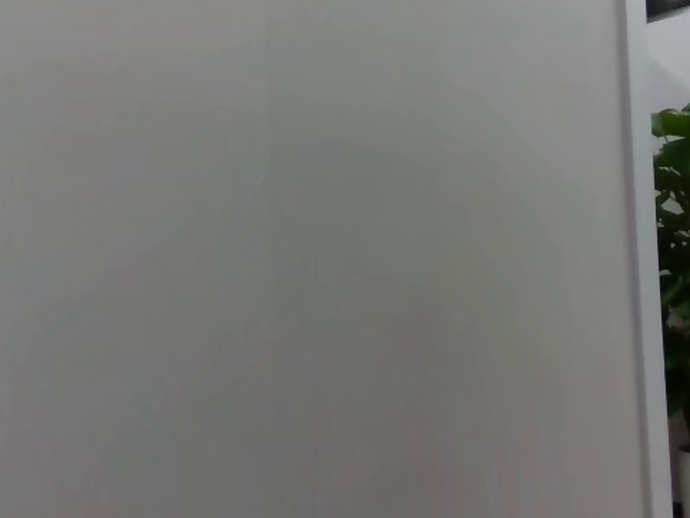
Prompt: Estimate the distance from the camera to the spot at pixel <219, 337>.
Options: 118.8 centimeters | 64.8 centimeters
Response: 64.8 centimeters

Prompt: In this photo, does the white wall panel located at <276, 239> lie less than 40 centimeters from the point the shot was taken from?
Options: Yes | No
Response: No

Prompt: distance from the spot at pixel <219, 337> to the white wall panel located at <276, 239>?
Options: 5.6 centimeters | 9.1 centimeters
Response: 9.1 centimeters

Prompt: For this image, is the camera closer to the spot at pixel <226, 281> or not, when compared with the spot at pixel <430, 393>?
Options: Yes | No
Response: Yes

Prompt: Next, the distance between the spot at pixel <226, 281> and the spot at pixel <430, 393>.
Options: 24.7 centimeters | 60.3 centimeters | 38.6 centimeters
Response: 24.7 centimeters

